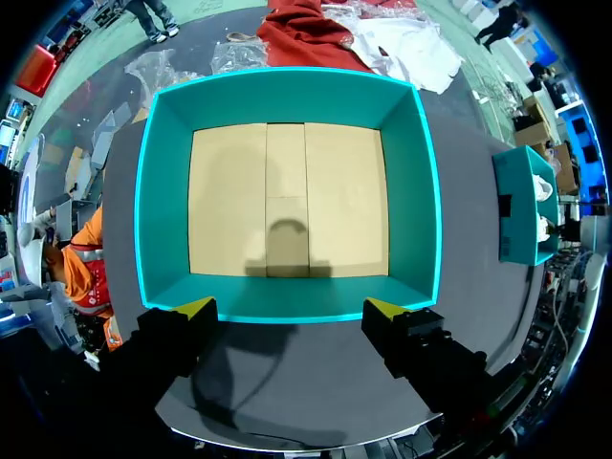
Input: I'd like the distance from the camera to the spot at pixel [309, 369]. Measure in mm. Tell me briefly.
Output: The camera is separated from the spot at pixel [309, 369] by 336 millimeters.
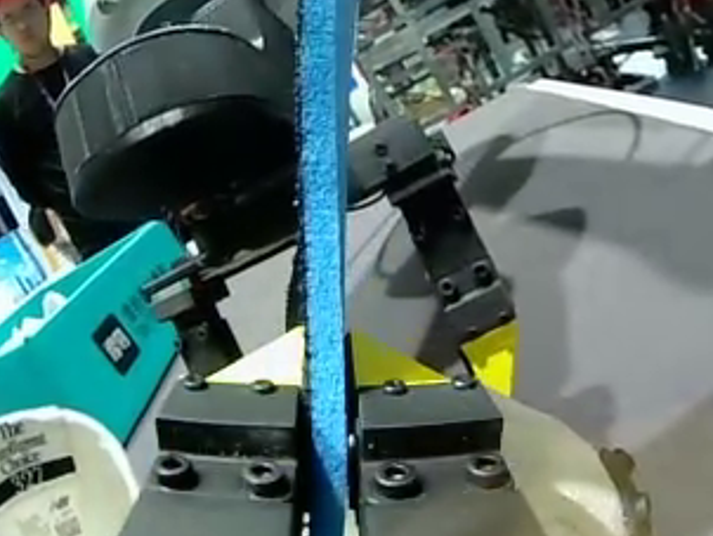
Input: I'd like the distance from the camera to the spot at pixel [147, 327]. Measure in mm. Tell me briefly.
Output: The camera is separated from the spot at pixel [147, 327] by 560 millimeters.
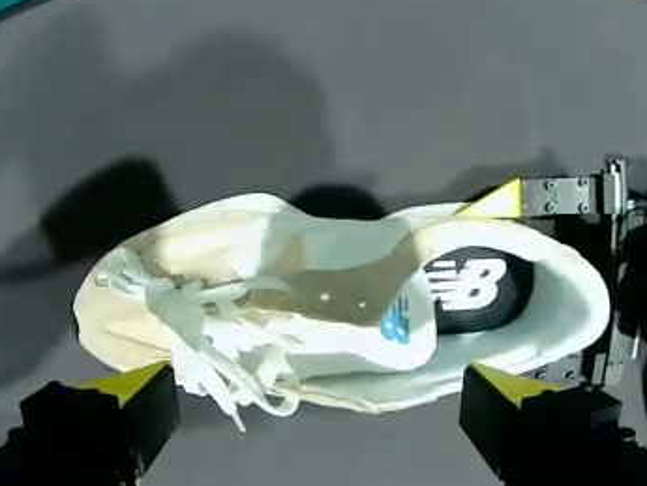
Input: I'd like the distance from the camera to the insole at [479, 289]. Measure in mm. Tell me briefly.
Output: The camera is separated from the insole at [479, 289] by 212 millimeters.
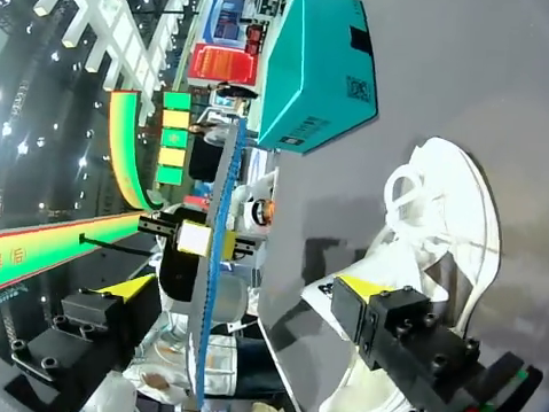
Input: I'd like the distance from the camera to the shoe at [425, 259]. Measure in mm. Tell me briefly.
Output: The camera is separated from the shoe at [425, 259] by 160 millimeters.
